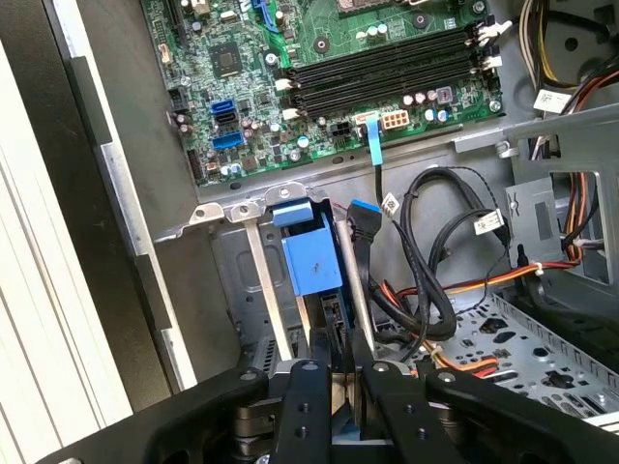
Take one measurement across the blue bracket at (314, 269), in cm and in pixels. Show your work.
Real span ≈ 2.6 cm
Edge pixels: (305, 233), (320, 291)
Span in the image = √((320 - 305)² + (291 - 233)²) = 60 px
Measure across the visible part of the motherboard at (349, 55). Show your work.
Real span ≈ 23.9 cm
Edge pixels: (169, 94), (491, 25)
Span in the image = √((491 - 169)² + (94 - 25)²) = 329 px
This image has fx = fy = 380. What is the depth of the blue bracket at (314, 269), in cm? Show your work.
Distance = focal length · real span / span in the image = 380 · 2.6 / 60 = 16.5 cm
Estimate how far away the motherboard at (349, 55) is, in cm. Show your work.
Distance = focal length · real span / span in the image = 380 · 23.9 / 329 = 27.6 cm
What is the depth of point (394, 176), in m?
0.313
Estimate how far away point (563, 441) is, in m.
0.079
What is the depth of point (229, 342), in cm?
28.6
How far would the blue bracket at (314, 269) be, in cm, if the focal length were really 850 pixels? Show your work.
Distance = focal length · real span / span in the image = 850 · 2.6 / 60 = 36.8 cm
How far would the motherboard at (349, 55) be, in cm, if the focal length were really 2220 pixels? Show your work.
Distance = focal length · real span / span in the image = 2220 · 23.9 / 329 = 161.3 cm
